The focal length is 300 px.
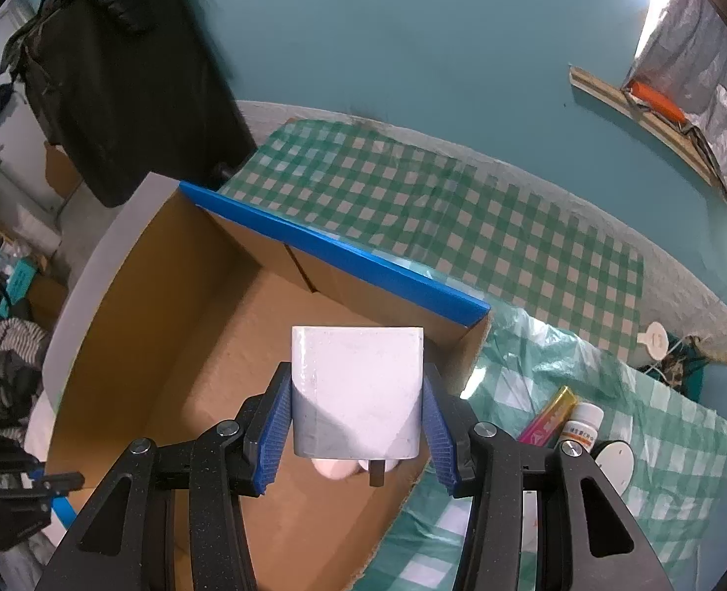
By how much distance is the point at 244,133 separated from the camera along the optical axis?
3.282 ft

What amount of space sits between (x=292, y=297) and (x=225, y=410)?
116 millimetres

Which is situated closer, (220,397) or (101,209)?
(220,397)

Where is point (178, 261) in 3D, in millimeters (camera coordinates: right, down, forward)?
(-148, -28, 211)

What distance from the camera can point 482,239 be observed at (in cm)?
63.0

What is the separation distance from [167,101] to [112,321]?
89.2 cm

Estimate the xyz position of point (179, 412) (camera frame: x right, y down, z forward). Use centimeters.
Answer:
(-17.0, 10.9, 23.0)

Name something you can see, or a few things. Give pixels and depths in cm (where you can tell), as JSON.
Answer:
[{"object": "white disc", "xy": [613, 461]}, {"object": "white pill bottle", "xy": [584, 422], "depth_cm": 17.3}, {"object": "white block", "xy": [356, 385], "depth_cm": 10.6}, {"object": "yellow-pink tube", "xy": [549, 414], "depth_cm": 19.4}]

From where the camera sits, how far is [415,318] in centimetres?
18.0

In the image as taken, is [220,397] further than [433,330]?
Yes

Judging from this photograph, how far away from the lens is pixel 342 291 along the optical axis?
21.3 centimetres

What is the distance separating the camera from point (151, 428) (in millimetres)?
224

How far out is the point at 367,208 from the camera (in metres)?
0.703

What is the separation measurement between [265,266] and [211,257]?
5.1 centimetres

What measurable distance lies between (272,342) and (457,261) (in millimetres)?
470

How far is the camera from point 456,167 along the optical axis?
684mm

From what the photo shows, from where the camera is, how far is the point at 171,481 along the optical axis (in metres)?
0.060
